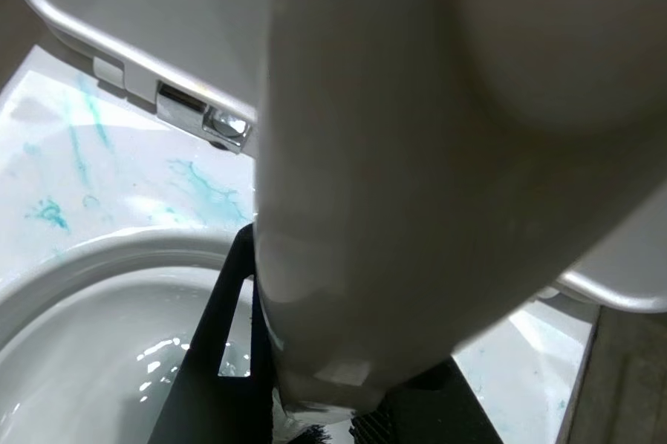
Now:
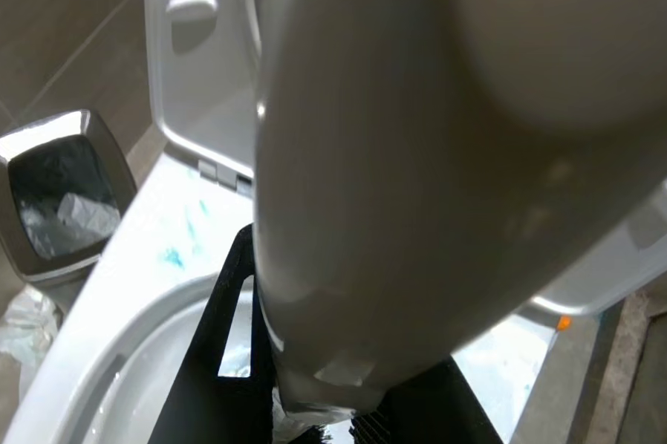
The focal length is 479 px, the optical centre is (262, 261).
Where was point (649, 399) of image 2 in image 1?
[598, 378]
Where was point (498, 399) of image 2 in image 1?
[532, 426]
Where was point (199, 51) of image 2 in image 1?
out of view
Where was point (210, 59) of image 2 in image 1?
out of view
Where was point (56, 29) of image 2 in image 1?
out of view
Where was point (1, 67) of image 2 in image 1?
out of view
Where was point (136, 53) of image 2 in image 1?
out of view
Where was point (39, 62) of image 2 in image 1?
out of view
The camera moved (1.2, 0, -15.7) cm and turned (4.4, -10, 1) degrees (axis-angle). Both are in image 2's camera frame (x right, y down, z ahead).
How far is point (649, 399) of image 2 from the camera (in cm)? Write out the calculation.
Same point in image 1: (598, 378)
Lens distortion: too large to triangulate
Depth ≈ 79.2 cm
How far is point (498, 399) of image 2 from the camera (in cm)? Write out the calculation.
Same point in image 1: (532, 426)
Lens distortion: small
Corrected for the turn = (532, 426) rotated by (-4.4, 10, -1) degrees = (671, 487)
Parallax in x = 671 - 498 = 173 px
Pixels from centre = 671 - 262 = 409 px
Depth = (focal length * move right - pixels from centre * move ahead) / parallax = (479 * 1.2 - 409 * (-15.7)) / 173 = (574.8 - (-6421.3)) / 173 = 6996.1 / 173 = 40.4 cm
